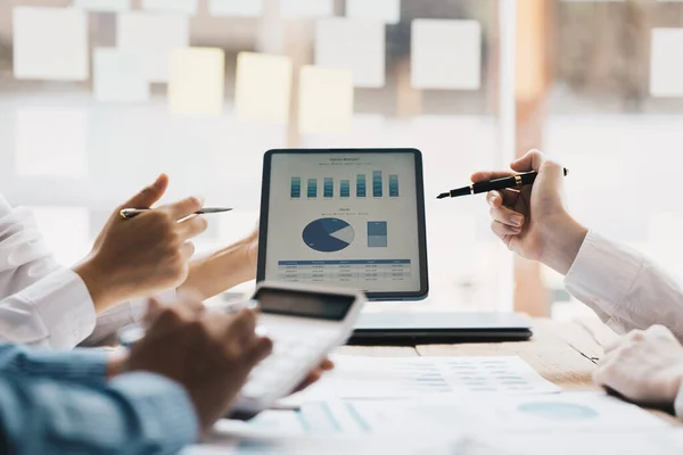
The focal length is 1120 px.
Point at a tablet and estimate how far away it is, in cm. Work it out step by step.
Pixel: (345, 220)
Opposite edges: (261, 197), (425, 242)
Apparent size = sqrt((425 - 261)^2 + (242 - 197)^2) = 170 px
True size ≈ 18.5 cm
Depth = focal length * true size / apparent size = 1120 * 18.5 / 170 = 121.9 cm
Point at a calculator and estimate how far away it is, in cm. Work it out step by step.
Pixel: (295, 337)
Opposite edges: (240, 415), (331, 288)
Apparent size = sqrt((331 - 240)^2 + (415 - 288)^2) = 156 px
True size ≈ 13.4 cm
Depth = focal length * true size / apparent size = 1120 * 13.4 / 156 = 96.2 cm
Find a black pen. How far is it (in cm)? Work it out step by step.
Pixel: (494, 184)
Opposite edges: (436, 197), (568, 171)
Apparent size = sqrt((568 - 436)^2 + (197 - 171)^2) = 135 px
True size ≈ 14.9 cm
Depth = focal length * true size / apparent size = 1120 * 14.9 / 135 = 123.6 cm
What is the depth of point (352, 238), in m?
1.209
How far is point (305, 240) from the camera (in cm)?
120.9
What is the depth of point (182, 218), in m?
1.198
